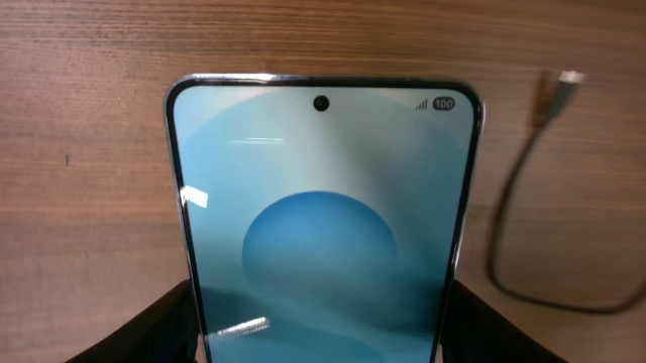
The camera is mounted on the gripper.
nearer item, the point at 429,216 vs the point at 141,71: The point at 429,216.
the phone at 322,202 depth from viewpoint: 0.078 m.
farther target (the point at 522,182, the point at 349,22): The point at 522,182.
